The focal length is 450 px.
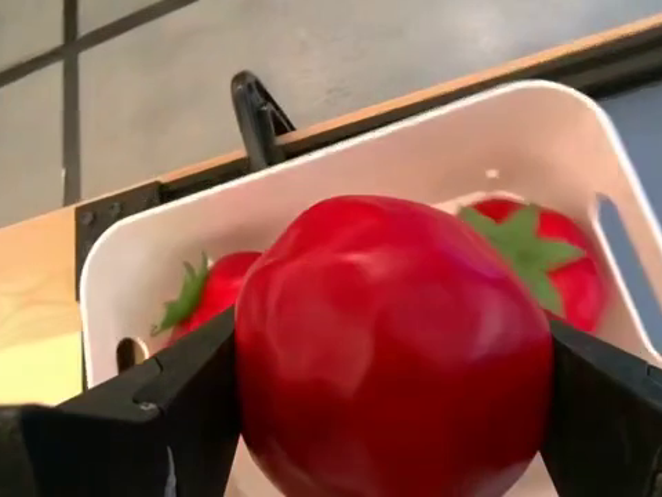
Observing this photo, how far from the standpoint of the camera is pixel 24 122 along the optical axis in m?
1.654

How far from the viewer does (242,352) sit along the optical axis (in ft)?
0.272

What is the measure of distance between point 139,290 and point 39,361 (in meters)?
0.149

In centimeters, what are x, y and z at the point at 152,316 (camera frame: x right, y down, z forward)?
(-8.1, 3.1, 20.2)

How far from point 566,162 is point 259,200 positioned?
0.119m

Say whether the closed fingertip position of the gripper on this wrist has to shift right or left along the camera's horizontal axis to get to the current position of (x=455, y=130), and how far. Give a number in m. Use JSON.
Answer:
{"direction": "right", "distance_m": 0.036}

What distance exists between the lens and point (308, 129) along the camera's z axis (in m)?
0.278

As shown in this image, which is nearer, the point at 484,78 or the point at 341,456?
the point at 341,456

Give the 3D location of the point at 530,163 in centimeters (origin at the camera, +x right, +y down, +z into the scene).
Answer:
(7.8, -3.3, 17.5)

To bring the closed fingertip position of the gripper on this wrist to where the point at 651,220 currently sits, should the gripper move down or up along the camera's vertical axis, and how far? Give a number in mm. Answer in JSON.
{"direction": "up", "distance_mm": 29}

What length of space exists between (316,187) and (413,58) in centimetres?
108.6

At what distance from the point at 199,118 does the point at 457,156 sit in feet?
4.500

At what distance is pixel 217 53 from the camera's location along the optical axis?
4.809 feet

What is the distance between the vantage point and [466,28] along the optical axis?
1.088m

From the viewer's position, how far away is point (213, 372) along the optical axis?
8.3 centimetres

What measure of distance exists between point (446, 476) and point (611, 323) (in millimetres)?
121

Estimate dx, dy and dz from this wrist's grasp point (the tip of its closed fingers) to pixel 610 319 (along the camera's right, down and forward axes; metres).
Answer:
(0.091, 0.006, 0.052)

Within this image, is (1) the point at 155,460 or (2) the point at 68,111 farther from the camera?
(2) the point at 68,111

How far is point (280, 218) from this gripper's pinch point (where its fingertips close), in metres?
0.097

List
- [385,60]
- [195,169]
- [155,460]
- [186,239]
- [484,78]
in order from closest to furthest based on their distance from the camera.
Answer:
[155,460], [186,239], [484,78], [195,169], [385,60]

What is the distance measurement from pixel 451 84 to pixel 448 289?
0.734ft

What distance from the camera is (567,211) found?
17.0cm

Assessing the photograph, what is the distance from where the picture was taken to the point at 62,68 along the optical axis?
1.673 metres

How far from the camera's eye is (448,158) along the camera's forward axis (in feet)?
0.582

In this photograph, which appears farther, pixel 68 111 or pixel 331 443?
pixel 68 111

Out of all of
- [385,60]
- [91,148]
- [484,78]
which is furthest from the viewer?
[91,148]

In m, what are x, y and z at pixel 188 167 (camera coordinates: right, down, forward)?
(-0.094, -0.053, 0.296)
